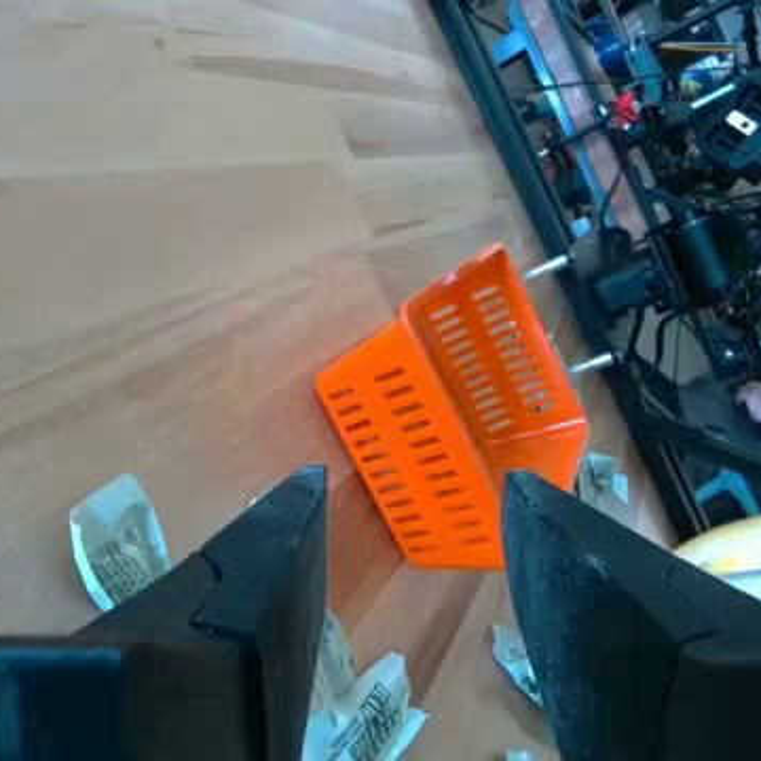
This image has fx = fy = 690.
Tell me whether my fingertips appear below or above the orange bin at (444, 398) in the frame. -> below
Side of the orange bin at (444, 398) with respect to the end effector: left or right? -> right
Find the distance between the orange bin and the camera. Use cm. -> 23.9
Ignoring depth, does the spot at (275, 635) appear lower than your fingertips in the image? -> yes
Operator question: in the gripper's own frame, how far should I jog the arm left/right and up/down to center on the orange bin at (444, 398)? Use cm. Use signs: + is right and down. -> [1.8, 3.0]
